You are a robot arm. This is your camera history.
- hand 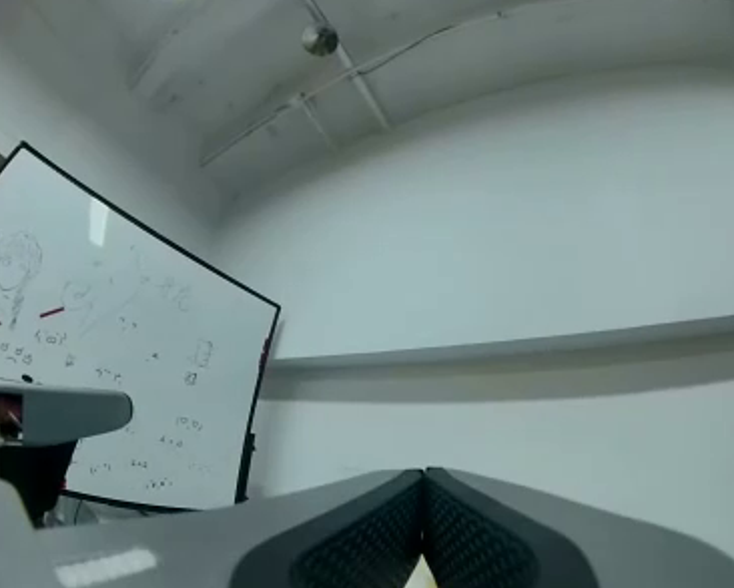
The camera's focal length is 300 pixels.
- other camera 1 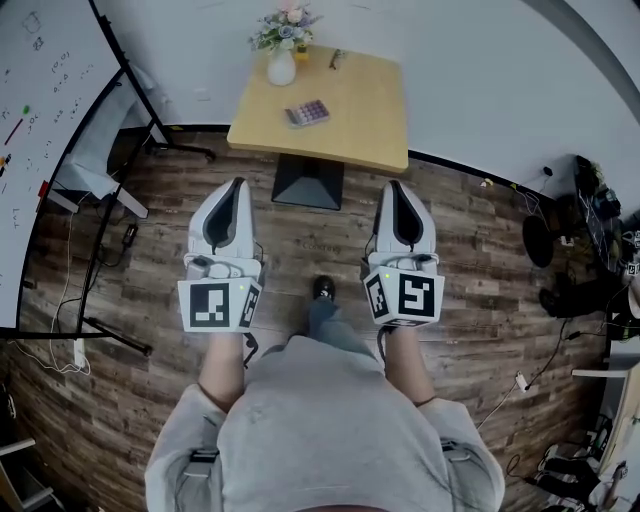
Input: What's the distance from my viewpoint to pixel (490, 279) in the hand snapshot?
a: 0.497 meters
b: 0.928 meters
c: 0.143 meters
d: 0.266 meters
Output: b: 0.928 meters
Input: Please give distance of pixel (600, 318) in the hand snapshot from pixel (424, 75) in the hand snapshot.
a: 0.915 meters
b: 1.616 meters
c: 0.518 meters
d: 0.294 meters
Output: b: 1.616 meters
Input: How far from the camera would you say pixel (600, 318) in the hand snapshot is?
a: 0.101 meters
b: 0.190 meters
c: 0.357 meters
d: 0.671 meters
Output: d: 0.671 meters
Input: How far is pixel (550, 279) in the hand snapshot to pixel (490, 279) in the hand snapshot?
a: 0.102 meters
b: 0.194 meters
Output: b: 0.194 meters
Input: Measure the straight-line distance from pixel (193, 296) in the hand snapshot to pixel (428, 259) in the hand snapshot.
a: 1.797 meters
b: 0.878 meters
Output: b: 0.878 meters
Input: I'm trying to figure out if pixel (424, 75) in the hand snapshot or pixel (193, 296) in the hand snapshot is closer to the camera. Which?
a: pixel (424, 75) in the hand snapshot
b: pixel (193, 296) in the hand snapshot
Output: b: pixel (193, 296) in the hand snapshot
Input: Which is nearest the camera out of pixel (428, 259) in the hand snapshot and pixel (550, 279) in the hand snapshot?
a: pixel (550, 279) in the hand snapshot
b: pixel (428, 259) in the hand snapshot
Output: a: pixel (550, 279) in the hand snapshot
